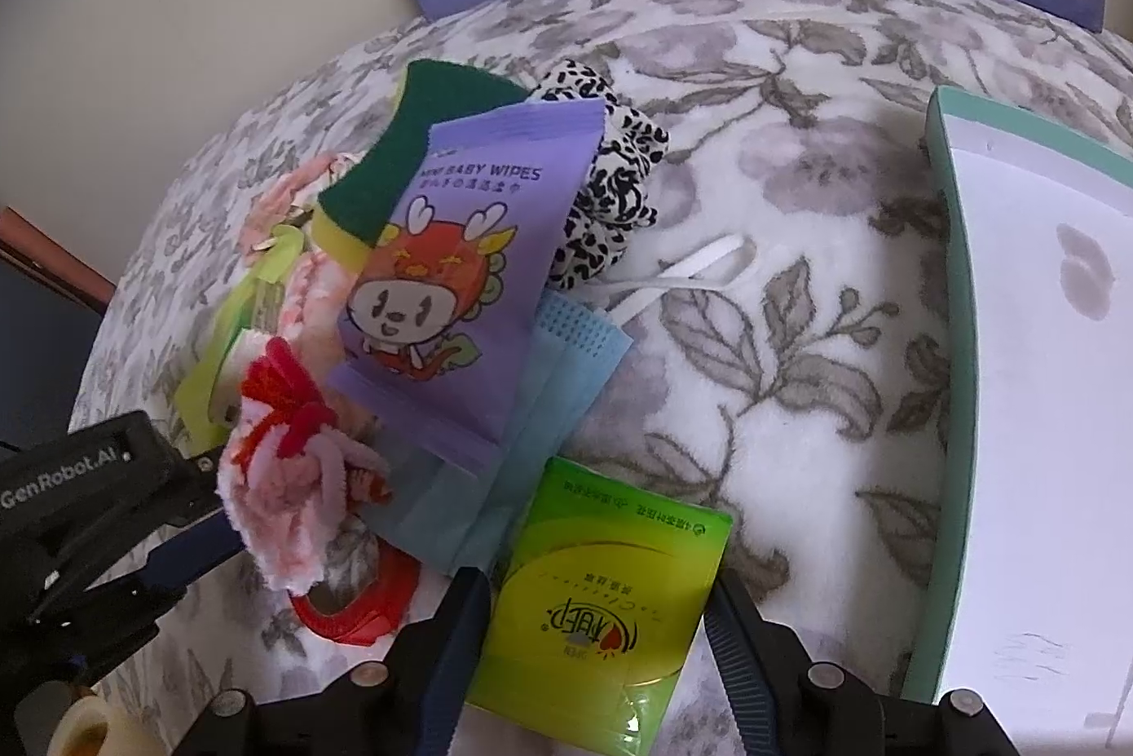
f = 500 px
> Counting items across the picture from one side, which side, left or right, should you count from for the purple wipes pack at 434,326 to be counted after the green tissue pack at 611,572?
right
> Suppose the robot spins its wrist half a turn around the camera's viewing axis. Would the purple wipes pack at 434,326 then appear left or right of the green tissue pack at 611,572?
right
